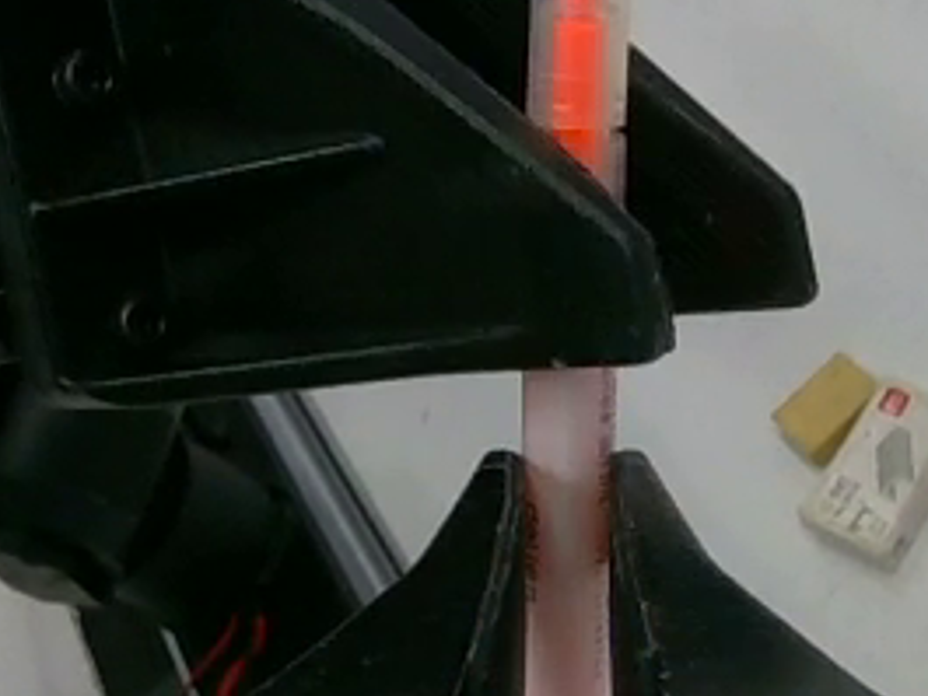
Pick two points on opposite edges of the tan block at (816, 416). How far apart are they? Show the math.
True span ~ 3.5 cm
Edges: (792, 449), (857, 363)
Apparent span = sqrt((857 - 792)**2 + (449 - 363)**2) = 108 px
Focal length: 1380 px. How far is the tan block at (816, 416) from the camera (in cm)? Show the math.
Distance from the camera = focal length * true span / apparent span = 1380 * 3.5 / 108 = 44.7 cm
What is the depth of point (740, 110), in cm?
54.3
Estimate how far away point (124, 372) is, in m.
0.164
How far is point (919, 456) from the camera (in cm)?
41.6
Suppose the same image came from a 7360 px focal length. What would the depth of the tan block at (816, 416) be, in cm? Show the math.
Distance from the camera = focal length * true span / apparent span = 7360 * 3.5 / 108 = 238.5 cm
